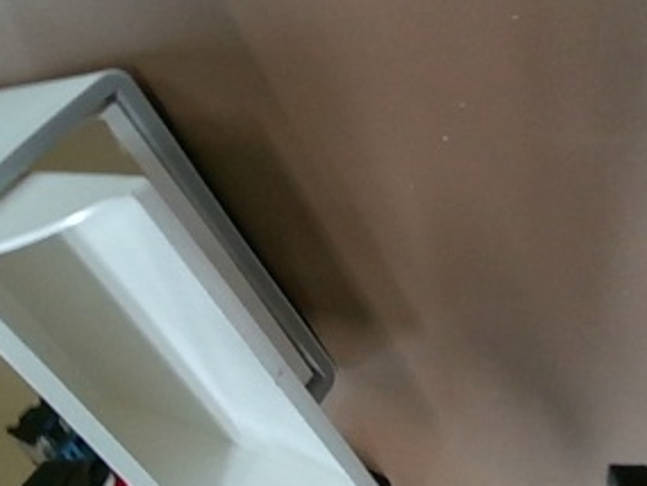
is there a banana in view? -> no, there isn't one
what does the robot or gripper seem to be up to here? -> it's hard to tell, but it may be moving around near a white piece of furniture.
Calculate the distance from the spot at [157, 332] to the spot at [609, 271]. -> 27.9 centimeters
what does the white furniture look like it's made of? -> it looks like smooth white plastic or painted board.
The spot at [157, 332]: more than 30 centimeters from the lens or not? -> yes
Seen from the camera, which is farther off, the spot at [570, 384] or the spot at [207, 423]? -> the spot at [207, 423]
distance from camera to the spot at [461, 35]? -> 35.3 centimeters
